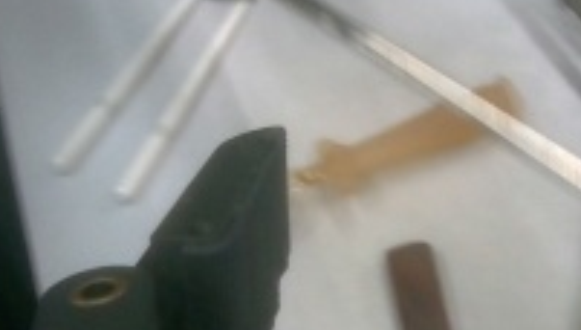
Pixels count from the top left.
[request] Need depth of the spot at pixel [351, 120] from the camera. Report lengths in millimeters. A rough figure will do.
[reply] 258mm
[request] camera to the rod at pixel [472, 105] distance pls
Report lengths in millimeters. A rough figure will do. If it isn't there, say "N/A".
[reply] 244mm
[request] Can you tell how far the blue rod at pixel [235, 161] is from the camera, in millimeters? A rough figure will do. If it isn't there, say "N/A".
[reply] N/A
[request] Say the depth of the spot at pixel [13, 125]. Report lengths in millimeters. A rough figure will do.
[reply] 282mm
